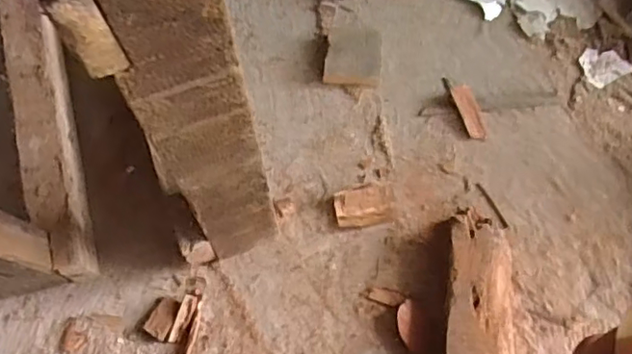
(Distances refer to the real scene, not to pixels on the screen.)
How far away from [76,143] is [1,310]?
0.527 feet

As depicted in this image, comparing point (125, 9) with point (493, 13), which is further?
point (493, 13)

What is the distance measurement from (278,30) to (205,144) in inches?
12.23

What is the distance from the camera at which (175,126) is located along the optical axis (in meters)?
0.320

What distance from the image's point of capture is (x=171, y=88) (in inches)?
11.47

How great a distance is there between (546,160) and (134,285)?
1.307 feet

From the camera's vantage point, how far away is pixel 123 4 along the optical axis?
0.233 meters

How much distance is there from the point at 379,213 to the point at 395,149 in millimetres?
69

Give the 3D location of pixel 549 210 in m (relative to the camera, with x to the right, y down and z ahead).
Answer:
(0.217, 0.031, 0.554)

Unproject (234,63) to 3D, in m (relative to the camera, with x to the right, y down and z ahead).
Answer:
(-0.040, -0.056, 0.293)

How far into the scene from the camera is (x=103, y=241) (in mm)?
542

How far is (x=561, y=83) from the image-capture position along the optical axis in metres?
0.601

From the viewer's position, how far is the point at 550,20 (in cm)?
62.7

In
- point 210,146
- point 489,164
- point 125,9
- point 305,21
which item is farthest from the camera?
point 305,21

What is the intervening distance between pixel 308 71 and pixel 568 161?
0.878 feet

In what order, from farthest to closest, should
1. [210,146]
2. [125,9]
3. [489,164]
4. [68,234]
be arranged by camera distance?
[489,164]
[68,234]
[210,146]
[125,9]

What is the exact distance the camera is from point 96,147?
56.6 cm

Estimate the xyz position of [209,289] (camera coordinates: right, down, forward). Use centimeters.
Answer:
(-9.4, 10.0, 52.9)

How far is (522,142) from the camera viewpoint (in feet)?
1.882

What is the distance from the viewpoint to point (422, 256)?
1.742ft

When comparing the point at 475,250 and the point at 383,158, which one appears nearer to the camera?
the point at 475,250

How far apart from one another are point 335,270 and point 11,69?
0.340 meters

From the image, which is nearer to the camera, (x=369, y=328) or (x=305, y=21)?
(x=369, y=328)
